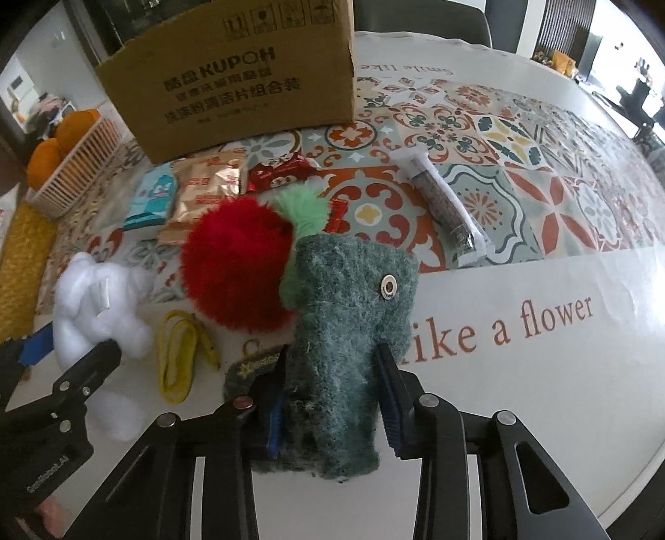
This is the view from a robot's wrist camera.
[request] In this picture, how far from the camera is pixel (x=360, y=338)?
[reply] 10.0 cm
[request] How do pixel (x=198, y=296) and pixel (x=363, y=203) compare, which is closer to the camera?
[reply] pixel (x=198, y=296)
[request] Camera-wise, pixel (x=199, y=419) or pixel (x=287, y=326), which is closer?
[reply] pixel (x=199, y=419)
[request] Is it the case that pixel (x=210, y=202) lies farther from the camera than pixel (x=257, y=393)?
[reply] yes
